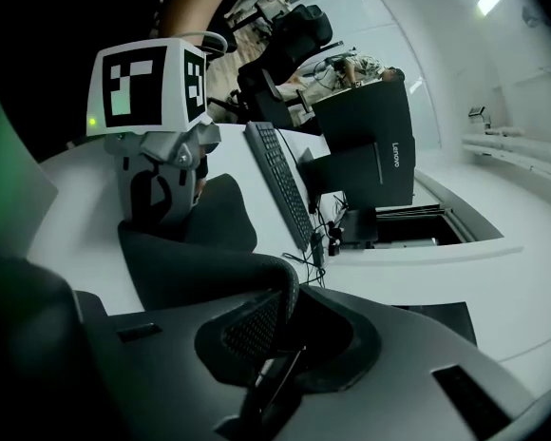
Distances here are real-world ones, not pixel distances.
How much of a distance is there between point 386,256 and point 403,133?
558mm

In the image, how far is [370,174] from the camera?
461 millimetres

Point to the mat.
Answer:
(199, 256)

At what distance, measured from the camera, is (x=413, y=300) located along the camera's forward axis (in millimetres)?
353

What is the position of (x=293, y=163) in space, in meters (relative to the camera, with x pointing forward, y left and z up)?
(0.521, -0.065, 0.216)

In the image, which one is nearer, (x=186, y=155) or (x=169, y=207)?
(x=186, y=155)

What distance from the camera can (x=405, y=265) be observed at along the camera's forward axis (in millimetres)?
501

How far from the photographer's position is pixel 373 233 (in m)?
0.641

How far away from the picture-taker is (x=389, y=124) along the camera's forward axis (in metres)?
0.343

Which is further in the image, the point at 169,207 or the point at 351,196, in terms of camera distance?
the point at 351,196

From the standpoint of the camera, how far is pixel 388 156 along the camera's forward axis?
0.426 metres

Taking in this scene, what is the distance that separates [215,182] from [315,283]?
522 mm

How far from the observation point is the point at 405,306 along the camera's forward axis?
0.218 meters

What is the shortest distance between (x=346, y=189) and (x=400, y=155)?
0.261 metres

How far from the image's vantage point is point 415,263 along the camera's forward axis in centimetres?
47.2

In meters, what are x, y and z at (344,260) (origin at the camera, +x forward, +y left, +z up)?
(0.697, -0.362, -0.218)

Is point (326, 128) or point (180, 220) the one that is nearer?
point (180, 220)

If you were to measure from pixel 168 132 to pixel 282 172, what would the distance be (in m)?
0.359
